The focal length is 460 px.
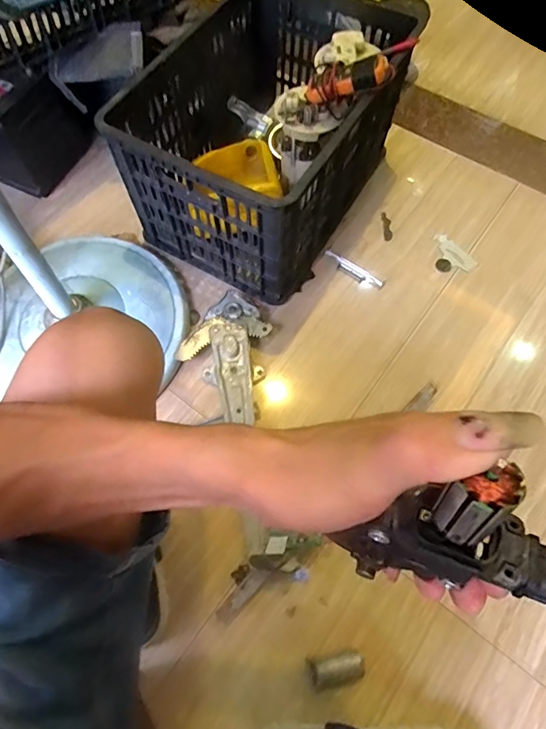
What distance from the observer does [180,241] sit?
2.622 ft

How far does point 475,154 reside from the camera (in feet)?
3.185

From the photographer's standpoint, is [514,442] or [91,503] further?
[91,503]

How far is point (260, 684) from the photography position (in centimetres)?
61.5

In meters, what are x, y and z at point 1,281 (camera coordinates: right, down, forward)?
(-0.469, -0.144, 0.765)

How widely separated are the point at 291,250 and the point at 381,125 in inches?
12.96

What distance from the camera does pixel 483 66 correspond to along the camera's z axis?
3.518 ft

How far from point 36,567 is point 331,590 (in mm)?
463

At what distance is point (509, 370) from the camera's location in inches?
30.95

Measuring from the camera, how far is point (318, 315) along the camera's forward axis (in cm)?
82.3

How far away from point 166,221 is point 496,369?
0.612 meters

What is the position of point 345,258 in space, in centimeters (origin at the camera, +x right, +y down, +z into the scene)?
(13.5, -20.0, 85.8)

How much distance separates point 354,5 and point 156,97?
1.270 feet

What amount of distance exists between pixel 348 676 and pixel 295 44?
3.462 feet

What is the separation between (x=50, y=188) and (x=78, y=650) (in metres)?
0.902

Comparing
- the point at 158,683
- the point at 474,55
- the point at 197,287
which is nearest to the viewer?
the point at 158,683

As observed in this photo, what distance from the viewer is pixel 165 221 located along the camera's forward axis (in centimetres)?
77.4

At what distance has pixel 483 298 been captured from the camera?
2.736ft

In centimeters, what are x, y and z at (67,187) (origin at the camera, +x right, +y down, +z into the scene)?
(-42.9, -37.1, 91.9)

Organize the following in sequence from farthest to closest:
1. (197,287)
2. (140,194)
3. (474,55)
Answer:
(474,55) → (197,287) → (140,194)

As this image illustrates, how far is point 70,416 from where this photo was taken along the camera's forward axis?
0.825ft

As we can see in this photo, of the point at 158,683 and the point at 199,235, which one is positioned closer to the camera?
the point at 158,683

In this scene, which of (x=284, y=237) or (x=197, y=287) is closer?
(x=284, y=237)
